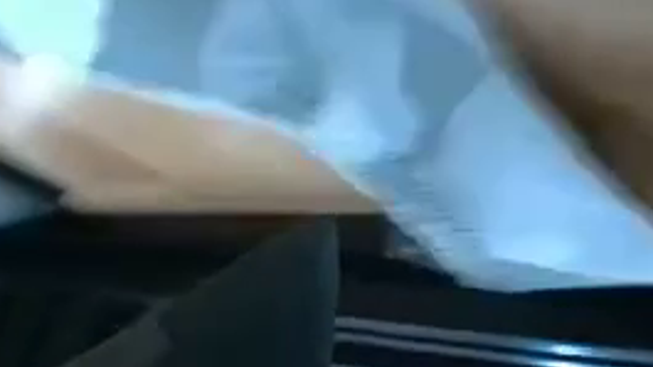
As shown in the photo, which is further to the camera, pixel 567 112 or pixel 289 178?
pixel 289 178

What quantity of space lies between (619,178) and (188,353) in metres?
0.062

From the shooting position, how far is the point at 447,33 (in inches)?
3.25

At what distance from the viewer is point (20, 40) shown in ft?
0.340

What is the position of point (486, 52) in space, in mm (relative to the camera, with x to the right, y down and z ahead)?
(17, -14, 83)

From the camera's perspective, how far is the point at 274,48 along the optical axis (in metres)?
0.094

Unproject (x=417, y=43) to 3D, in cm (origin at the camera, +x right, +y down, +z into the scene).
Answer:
(1.0, -1.5, 8.6)

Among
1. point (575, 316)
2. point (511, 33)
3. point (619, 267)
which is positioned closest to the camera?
point (511, 33)

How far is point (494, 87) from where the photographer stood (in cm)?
8.7

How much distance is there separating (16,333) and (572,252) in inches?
5.89

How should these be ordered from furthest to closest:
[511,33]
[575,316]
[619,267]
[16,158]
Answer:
[16,158] > [575,316] > [619,267] > [511,33]

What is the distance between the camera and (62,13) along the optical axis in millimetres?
98

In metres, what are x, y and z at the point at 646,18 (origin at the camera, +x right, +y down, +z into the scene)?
(0.031, -0.016, 0.072)

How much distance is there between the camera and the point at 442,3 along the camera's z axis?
7.9cm

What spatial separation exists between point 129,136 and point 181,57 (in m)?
0.054

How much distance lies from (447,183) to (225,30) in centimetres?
3.5

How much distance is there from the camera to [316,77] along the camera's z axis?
96 millimetres

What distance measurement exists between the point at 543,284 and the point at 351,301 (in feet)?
0.138

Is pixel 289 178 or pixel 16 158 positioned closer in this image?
pixel 289 178

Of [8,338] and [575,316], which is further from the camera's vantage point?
[8,338]

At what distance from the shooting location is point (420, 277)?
0.475 ft

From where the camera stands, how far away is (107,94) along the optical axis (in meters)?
0.134
